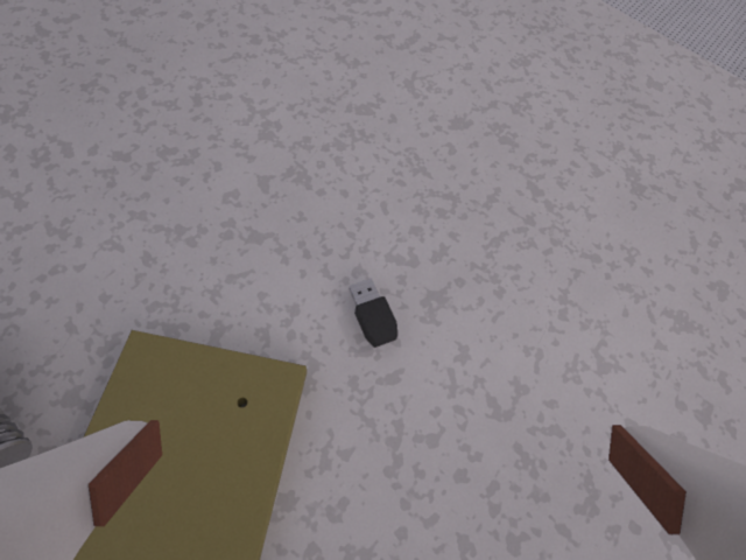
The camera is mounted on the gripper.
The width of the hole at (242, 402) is 0.4cm.
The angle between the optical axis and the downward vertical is 27°.
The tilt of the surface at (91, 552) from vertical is 90°.
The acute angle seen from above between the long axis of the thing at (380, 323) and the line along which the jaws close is 66°.
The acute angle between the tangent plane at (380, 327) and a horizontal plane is 6°.
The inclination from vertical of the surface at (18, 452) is 0°.
